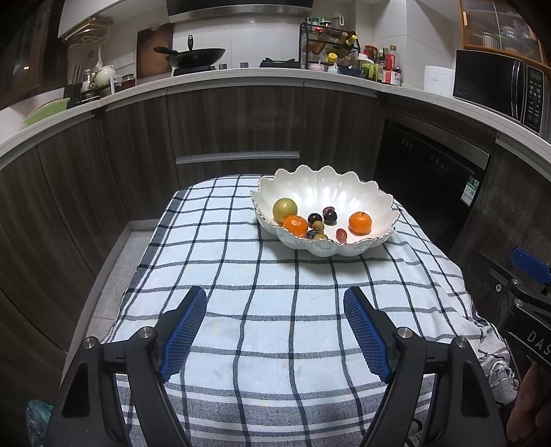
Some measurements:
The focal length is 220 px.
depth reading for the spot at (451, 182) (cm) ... 52
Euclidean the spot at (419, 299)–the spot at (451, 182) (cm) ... 48
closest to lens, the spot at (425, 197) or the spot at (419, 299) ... spot at (419, 299)
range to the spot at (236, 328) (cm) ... 25
